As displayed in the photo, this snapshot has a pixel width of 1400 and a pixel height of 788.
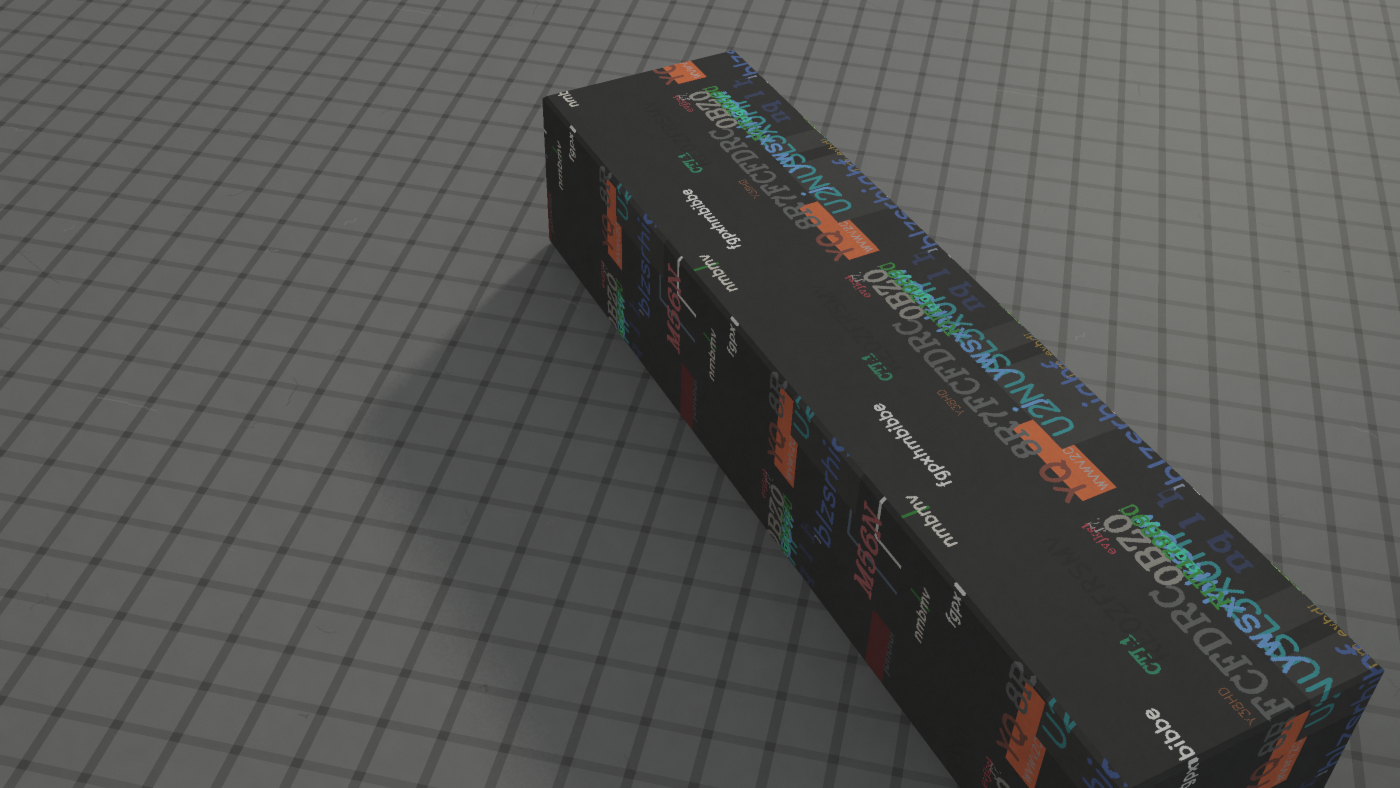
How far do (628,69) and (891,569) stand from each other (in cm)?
21.7

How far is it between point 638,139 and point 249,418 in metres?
0.10

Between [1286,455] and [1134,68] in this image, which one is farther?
[1134,68]

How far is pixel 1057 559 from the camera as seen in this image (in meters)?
0.24

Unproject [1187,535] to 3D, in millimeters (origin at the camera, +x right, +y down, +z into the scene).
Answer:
(78, 23, 248)

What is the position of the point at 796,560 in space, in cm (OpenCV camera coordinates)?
(1.8, 3.1, 29.2)

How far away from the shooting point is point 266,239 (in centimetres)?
36.8

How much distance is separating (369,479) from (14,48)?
207 mm

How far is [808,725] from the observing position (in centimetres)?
26.8

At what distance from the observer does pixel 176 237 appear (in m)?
0.37

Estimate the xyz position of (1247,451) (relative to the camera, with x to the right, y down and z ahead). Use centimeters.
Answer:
(11.4, 1.2, 32.2)

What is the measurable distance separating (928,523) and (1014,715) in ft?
0.11

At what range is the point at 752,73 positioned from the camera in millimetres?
352

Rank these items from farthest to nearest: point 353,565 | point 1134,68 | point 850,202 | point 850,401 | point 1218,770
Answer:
point 1134,68, point 850,202, point 353,565, point 850,401, point 1218,770

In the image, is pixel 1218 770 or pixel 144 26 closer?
pixel 1218 770

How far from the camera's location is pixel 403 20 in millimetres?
447

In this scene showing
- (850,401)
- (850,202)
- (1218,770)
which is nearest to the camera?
(1218,770)

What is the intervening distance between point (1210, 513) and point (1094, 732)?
0.05 m

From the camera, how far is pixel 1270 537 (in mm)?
304

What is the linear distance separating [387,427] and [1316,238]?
228 mm

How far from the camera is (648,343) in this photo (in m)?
0.33

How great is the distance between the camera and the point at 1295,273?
1.207 ft

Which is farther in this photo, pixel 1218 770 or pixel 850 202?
pixel 850 202
